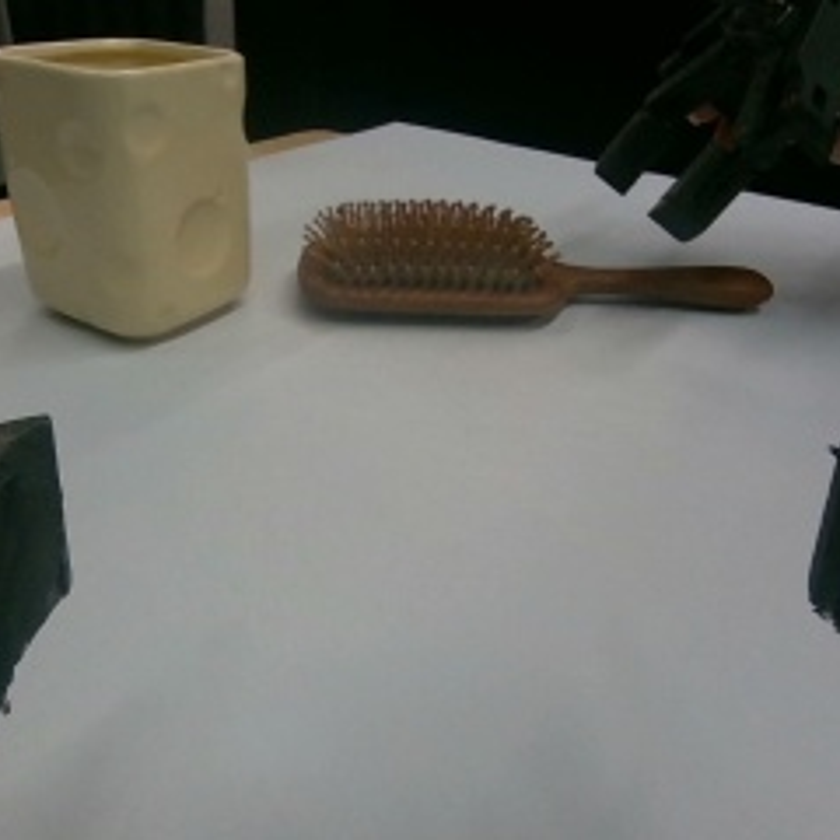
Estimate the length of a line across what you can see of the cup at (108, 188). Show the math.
Real size ≈ 10.0 cm
Edges: (7, 193), (248, 183)
Size in the image = sqrt((248 - 7)^2 + (193 - 183)^2) = 241 px
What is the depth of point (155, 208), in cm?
29.9
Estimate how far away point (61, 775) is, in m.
0.164
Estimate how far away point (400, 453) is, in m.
0.272
